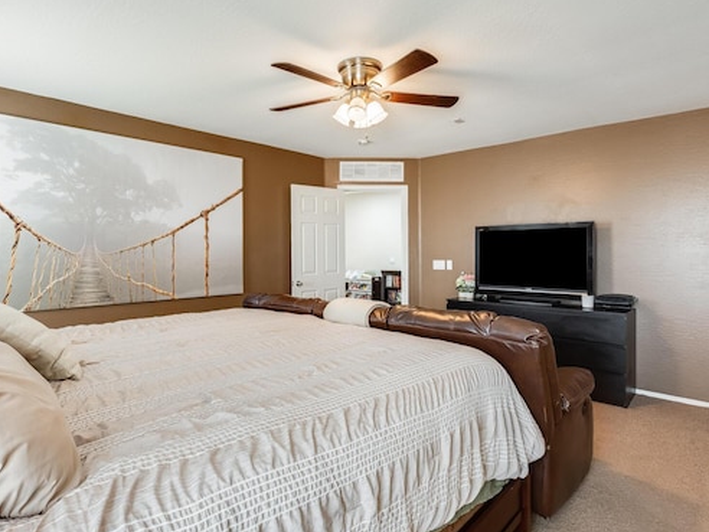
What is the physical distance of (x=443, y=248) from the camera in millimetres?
5148

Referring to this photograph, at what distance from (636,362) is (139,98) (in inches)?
195

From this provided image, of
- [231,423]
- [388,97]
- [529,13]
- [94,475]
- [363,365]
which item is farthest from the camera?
[388,97]

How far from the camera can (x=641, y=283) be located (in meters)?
3.83

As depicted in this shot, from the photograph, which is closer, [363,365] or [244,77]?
[363,365]

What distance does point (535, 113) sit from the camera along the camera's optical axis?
11.8 feet

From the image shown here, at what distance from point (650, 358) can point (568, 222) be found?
1439 mm

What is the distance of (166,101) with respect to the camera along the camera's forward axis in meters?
3.15

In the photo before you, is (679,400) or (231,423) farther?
(679,400)

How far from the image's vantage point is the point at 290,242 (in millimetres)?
4772

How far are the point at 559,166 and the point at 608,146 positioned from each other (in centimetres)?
45

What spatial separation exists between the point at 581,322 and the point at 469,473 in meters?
2.77

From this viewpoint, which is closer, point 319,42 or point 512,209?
point 319,42

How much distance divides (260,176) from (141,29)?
2361 mm

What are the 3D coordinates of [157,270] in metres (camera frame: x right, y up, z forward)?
(-1.84, -0.04, 3.64)

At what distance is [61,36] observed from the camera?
2.16m

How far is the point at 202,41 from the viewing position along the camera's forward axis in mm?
2251

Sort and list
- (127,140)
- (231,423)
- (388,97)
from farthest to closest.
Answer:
(127,140), (388,97), (231,423)

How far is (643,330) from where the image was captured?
12.6 ft

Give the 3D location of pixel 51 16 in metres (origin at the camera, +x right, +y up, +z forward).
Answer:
(-1.58, 1.30, 1.97)

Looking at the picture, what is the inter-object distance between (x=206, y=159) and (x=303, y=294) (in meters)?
1.89

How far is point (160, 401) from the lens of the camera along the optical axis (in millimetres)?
1207

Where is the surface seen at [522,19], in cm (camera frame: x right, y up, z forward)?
(88, 130, 209)
